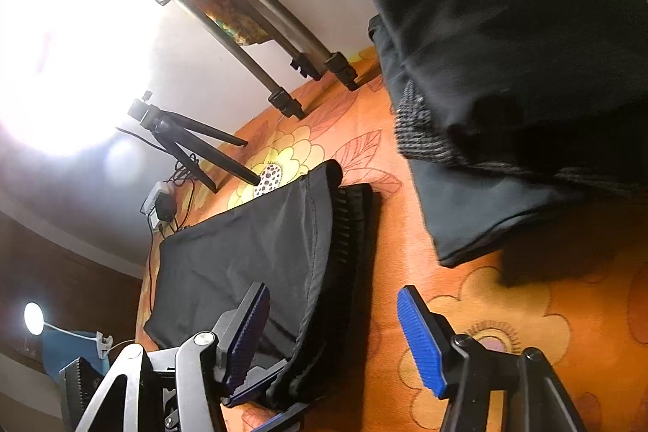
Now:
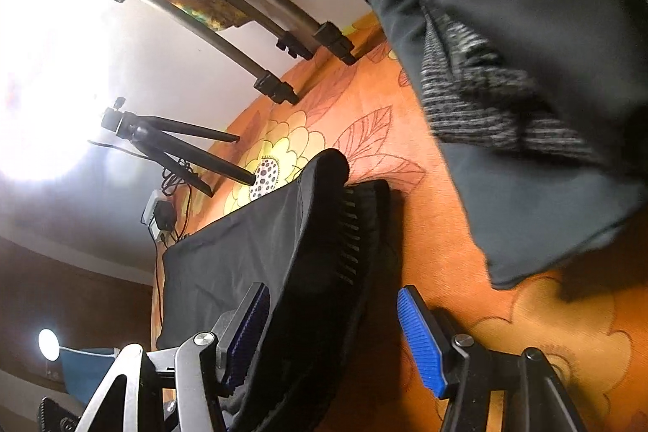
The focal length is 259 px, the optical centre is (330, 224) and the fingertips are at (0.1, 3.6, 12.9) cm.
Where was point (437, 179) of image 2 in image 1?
[410, 190]
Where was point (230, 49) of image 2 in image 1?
[251, 63]
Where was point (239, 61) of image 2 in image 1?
[257, 75]
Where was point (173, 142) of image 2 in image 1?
[191, 138]
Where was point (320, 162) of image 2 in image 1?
[326, 171]
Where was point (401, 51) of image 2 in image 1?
[392, 88]
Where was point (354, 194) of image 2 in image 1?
[346, 194]
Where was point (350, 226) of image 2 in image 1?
[342, 218]
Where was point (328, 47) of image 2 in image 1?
[335, 73]
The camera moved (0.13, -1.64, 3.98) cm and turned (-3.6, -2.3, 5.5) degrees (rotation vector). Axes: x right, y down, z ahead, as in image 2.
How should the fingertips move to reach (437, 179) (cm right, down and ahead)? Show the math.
Same point in image 1: (410, 190)
Lens distortion: too large to triangulate
Depth by eye ≈ 13.4 cm
Right of the camera ≈ 6.0 cm
Down from the camera ≈ -2.5 cm
From the fingertips = (right, down, depth) - fingertips = (6.0, -2.5, 13.4) - (0.1, 3.6, 12.9) = (5.9, -6.1, 0.5) cm
Between the fingers? no
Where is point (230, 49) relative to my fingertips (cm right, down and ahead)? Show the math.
Same point in image 1: (251, 63)
Lens distortion: too large to triangulate
Depth by eye ≈ 20.1 cm
Right of the camera ≈ -10.0 cm
Down from the camera ≈ -17.4 cm
From the fingertips = (right, down, depth) - fingertips = (-10.0, -17.4, 20.1) - (0.1, 3.6, 12.9) = (-10.1, -21.0, 7.2) cm
Between the fingers? no
